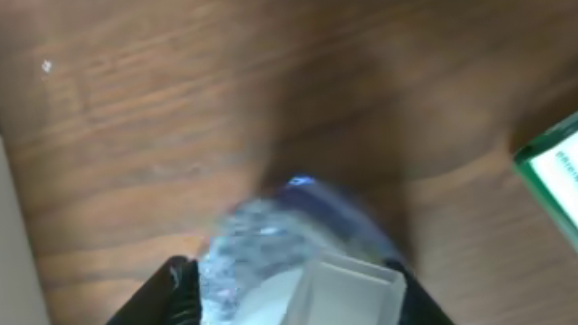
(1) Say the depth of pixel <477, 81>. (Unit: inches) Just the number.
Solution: 8.9
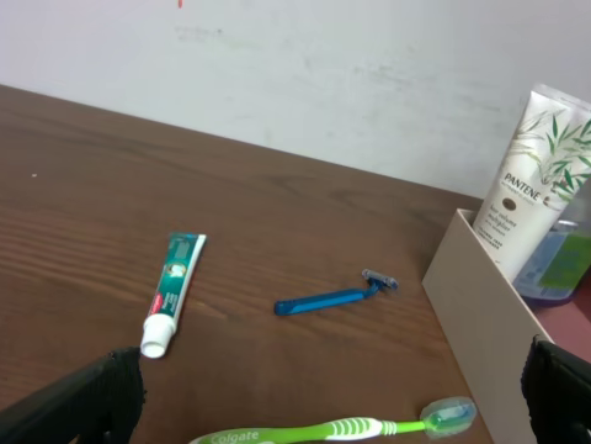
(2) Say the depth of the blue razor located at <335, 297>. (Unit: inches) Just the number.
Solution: 13.8
